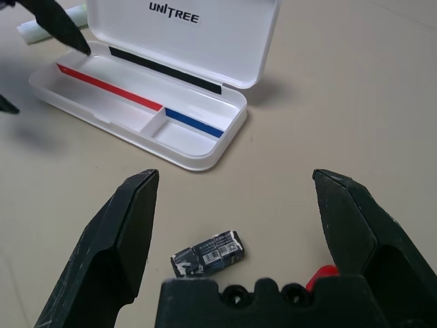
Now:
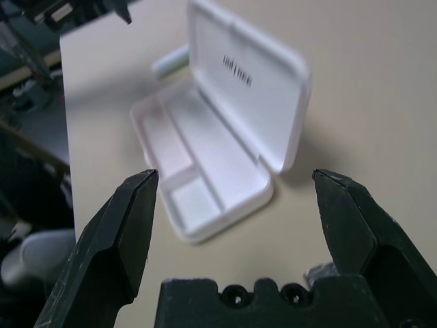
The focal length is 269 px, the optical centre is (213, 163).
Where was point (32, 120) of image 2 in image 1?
out of view
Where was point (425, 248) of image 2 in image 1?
[279, 228]
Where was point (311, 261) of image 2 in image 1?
[178, 248]
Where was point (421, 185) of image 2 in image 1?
[282, 172]
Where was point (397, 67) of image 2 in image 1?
[274, 65]
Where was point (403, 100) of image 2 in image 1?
[276, 95]
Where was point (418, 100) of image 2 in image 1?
[288, 96]
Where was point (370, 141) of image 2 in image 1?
[245, 130]
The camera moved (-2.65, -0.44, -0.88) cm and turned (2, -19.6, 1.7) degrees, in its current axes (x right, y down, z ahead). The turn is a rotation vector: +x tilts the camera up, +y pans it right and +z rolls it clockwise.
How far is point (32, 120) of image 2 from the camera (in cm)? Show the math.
Same point in image 1: out of view, so can't triangulate
Depth by eye ~ 213.3 cm
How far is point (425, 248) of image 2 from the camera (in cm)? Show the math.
Same point in image 1: (279, 228)
Lens distortion: too large to triangulate
Depth by eye ~ 16.0 cm
